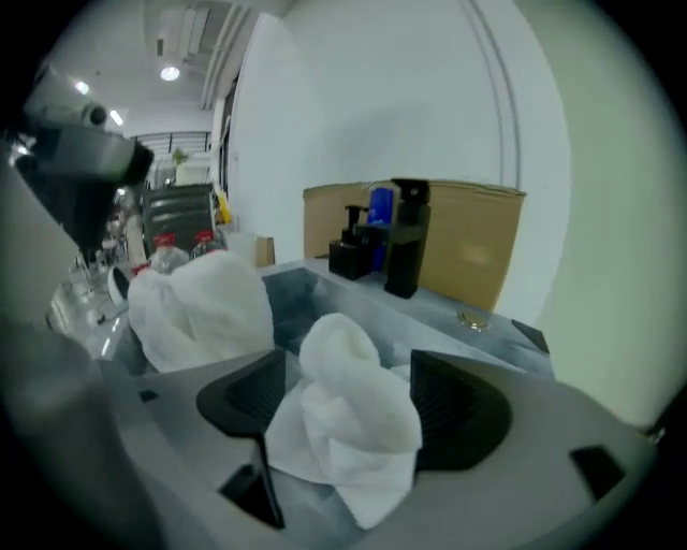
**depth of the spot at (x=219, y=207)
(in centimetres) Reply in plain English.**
Looking through the camera, the spot at (x=219, y=207) is about 159.8 cm away.

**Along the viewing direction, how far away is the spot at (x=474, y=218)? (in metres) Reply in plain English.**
The range from the camera to the spot at (x=474, y=218) is 0.216 m.

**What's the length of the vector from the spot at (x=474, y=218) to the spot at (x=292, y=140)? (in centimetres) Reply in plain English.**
As the crow flies, the spot at (x=474, y=218) to the spot at (x=292, y=140) is 71.8 cm.

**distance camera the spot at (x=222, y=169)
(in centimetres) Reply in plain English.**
Seen from the camera, the spot at (x=222, y=169) lies at a depth of 303.5 cm.

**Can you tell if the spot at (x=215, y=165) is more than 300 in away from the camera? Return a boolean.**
False

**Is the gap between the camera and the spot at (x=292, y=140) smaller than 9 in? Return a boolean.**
False

